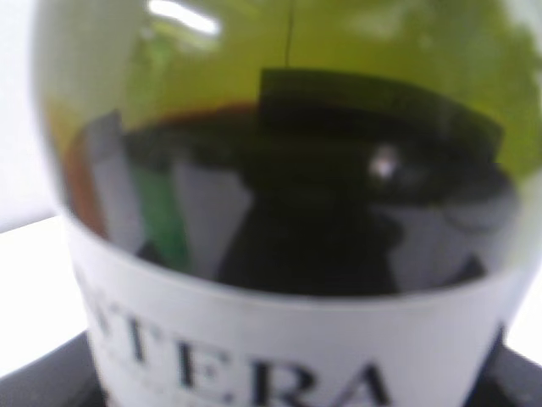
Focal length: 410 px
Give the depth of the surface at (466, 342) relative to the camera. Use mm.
Depth: 62 millimetres.
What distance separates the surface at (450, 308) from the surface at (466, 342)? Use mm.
About 7 millimetres.
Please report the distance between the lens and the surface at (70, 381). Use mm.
About 67 millimetres.
